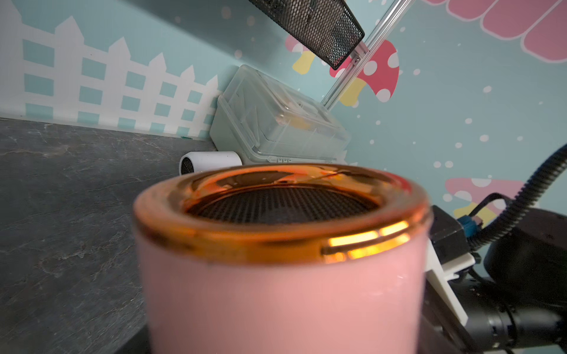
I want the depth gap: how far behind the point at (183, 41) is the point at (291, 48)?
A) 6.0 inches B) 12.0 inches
A)

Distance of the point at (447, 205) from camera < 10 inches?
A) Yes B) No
B)

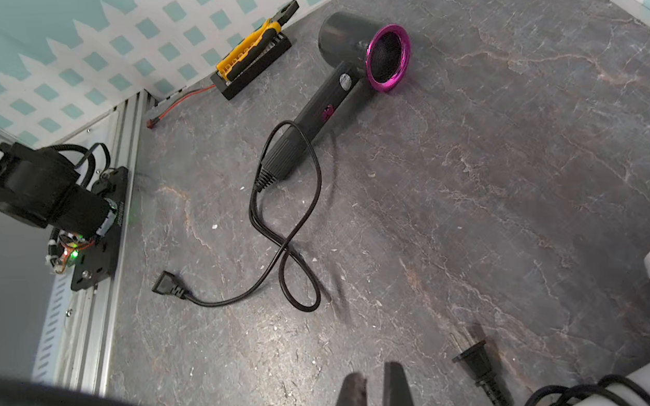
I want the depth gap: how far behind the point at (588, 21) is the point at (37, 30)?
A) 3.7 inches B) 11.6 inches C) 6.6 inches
B)

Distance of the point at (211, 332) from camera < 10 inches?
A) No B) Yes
A)

